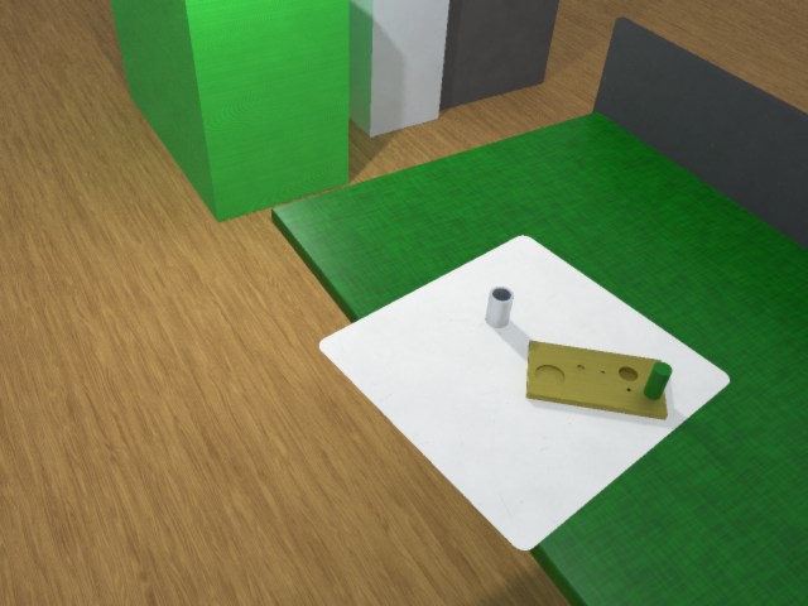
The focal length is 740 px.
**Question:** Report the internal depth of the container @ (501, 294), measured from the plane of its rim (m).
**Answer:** 0.05 m.

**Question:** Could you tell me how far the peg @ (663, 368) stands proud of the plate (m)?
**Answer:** 0.05 m.

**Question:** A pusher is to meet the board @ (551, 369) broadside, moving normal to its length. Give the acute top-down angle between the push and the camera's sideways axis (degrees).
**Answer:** 84 degrees.

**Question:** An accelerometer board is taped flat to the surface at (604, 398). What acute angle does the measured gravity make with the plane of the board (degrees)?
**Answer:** 88 degrees.

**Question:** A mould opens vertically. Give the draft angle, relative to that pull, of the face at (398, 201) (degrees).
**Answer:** 90 degrees.

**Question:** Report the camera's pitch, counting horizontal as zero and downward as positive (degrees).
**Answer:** 43 degrees.

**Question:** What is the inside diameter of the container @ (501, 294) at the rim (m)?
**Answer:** 0.03 m.

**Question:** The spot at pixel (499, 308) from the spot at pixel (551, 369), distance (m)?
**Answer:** 0.11 m.

